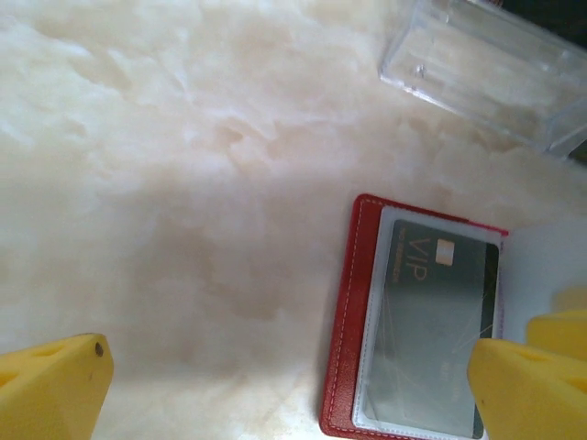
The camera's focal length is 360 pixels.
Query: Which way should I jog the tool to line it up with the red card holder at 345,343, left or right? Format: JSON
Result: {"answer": "right"}
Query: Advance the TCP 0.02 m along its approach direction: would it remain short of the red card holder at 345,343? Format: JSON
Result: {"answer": true}
